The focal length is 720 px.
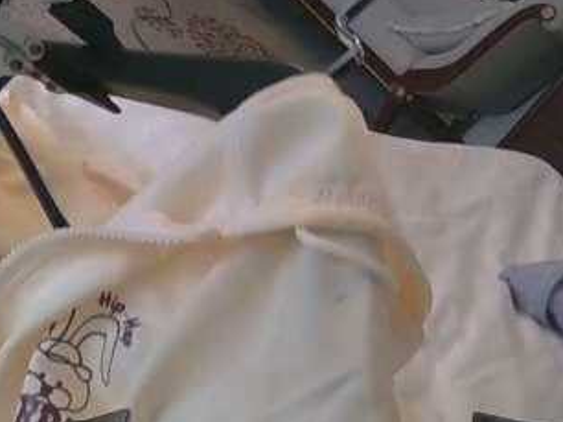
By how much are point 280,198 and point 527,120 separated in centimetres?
284.9

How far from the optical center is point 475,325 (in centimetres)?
75.2

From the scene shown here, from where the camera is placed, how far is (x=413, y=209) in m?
0.917

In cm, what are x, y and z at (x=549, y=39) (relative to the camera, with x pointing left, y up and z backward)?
(-102.2, 65.1, -282.6)

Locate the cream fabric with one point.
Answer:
[221, 273]

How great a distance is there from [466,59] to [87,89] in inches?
102.89

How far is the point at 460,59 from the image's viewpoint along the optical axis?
9.276 ft

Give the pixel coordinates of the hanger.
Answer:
(175,87)

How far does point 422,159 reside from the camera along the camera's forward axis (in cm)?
111.1

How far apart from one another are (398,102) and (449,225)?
2108 mm

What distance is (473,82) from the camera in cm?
293.3

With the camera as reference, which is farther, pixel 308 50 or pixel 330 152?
pixel 308 50

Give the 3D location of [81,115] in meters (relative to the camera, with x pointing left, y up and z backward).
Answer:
(0.176, 0.083, -0.638)

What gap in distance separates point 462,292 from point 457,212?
227 millimetres

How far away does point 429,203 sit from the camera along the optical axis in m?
0.971

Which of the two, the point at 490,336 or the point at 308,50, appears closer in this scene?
the point at 490,336

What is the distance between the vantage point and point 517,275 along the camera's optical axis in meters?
0.897

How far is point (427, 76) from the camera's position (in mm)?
2914
